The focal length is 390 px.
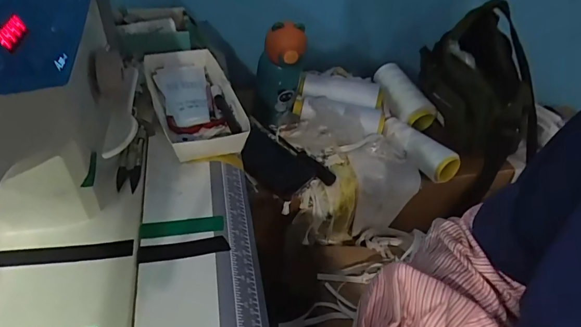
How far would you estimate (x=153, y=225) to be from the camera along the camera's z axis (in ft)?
1.212

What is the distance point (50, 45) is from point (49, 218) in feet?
0.579

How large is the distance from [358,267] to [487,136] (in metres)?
0.333

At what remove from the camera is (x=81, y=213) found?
358 millimetres

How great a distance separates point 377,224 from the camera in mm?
789

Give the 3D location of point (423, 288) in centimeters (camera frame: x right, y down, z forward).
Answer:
(10.3, 9.7, 30.0)

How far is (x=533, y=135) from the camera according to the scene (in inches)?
30.07

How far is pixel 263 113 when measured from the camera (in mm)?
787

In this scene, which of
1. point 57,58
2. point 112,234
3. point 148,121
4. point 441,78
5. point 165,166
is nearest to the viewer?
point 57,58

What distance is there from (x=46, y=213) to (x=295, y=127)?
19.29 inches

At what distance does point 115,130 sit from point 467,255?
0.335 m

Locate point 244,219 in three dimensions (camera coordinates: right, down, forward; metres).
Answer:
(-0.048, 0.059, 0.407)

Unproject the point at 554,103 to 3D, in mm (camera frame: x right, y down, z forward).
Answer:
(559, -126, 821)

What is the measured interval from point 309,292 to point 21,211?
51.8 centimetres

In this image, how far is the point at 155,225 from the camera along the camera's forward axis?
0.369m

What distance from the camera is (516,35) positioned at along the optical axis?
71.7cm

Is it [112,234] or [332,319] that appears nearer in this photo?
[112,234]

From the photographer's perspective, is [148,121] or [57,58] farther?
[148,121]

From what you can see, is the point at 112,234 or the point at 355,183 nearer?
the point at 112,234

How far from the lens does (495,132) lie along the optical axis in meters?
0.697

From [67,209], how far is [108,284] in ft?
0.266

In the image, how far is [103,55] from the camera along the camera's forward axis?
1.162 ft

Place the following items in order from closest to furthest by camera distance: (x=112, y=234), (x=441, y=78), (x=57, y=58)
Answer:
(x=57, y=58)
(x=112, y=234)
(x=441, y=78)
